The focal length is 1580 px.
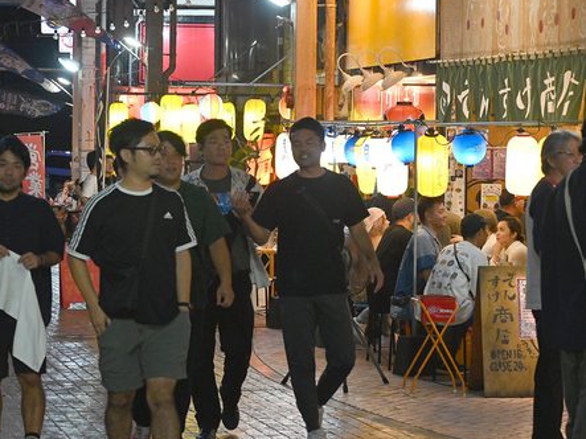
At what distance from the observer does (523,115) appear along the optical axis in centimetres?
1747

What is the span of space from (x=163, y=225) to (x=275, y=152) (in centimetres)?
1400

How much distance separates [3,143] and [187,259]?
1.85 metres

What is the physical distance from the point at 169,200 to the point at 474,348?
579cm

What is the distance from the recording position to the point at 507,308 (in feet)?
44.7

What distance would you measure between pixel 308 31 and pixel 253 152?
538 centimetres

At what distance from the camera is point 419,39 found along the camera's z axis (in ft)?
70.0

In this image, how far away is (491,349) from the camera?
1354cm

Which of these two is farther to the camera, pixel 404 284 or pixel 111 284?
pixel 404 284

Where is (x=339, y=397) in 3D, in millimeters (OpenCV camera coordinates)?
(400, 1538, 13643)

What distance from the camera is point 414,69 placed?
70.0 ft

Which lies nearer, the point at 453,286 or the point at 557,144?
the point at 557,144

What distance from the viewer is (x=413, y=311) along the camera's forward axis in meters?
14.4

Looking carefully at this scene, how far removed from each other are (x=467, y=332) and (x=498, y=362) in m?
0.89

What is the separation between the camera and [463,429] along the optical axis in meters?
12.0

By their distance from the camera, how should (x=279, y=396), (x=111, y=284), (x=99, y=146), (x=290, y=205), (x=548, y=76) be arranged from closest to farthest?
(x=111, y=284)
(x=290, y=205)
(x=279, y=396)
(x=548, y=76)
(x=99, y=146)

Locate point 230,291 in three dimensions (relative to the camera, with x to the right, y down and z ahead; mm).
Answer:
(-390, 452, 9906)

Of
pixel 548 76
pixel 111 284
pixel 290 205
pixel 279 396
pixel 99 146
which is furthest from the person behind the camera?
pixel 99 146

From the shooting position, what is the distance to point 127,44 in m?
42.3

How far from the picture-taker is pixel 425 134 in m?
17.2

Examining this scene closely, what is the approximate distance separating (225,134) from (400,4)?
465 inches

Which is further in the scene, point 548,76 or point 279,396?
point 548,76

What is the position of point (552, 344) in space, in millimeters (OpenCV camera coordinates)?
(1331, 642, 8089)
